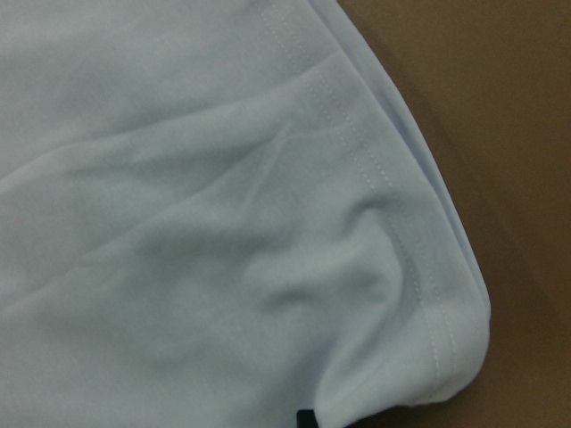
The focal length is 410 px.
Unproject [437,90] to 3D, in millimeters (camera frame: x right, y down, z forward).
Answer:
(61, -50, 167)

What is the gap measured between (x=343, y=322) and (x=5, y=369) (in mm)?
149

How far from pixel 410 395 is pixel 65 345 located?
0.468ft

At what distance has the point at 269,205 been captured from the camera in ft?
0.552

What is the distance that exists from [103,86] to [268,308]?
4.81 inches

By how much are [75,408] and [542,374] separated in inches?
7.40

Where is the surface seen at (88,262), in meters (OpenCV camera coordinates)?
(-0.085, 0.021, 0.176)

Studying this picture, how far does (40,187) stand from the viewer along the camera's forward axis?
185 millimetres

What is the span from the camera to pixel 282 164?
170mm

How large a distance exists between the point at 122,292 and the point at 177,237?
0.033 metres

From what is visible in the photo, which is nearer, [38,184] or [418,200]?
[418,200]

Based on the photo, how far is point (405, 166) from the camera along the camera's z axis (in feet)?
0.524

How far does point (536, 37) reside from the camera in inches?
6.46

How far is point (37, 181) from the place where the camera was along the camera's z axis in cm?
18.5

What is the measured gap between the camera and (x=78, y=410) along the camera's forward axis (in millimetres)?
174

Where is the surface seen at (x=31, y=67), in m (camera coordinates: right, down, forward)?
(-0.118, -0.067, 0.189)

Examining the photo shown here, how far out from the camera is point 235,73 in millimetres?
177

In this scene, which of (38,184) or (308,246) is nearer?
(308,246)

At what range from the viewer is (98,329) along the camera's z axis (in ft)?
0.575

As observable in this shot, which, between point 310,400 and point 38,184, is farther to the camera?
point 38,184

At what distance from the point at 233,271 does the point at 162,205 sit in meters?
0.042
